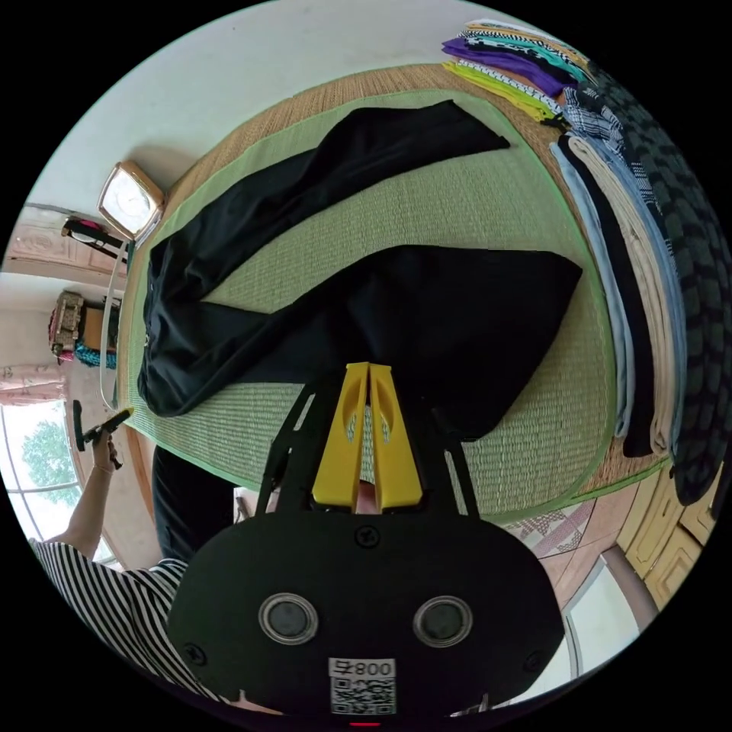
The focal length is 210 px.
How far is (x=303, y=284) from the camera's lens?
0.676ft

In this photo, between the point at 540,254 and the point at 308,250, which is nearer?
the point at 540,254

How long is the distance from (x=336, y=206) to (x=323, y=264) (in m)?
0.078

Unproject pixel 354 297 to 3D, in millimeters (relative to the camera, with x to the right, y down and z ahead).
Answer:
(-13, -64, 181)

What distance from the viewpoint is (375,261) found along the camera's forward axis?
0.177 m

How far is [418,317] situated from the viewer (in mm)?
163

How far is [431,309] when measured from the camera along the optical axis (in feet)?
0.529

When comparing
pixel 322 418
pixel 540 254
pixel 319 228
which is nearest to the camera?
pixel 322 418

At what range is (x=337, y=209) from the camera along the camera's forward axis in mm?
197

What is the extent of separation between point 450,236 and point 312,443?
196 mm

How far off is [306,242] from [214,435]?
0.901 feet

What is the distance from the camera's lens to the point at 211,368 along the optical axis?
0.735 feet

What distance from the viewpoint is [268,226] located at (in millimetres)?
220

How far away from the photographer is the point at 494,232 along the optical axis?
5.90 inches

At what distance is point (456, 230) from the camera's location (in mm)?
161

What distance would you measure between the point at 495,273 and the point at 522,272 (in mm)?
26

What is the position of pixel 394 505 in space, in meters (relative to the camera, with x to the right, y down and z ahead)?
(0.008, 0.042, 0.058)

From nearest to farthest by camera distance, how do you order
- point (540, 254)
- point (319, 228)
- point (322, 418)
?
point (322, 418)
point (540, 254)
point (319, 228)

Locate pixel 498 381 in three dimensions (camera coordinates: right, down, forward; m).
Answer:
(0.098, 0.008, 0.145)

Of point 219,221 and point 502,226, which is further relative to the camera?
point 219,221

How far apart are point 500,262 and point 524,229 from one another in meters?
0.052

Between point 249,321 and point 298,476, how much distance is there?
0.215 metres

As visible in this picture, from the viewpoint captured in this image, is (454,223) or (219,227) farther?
(219,227)
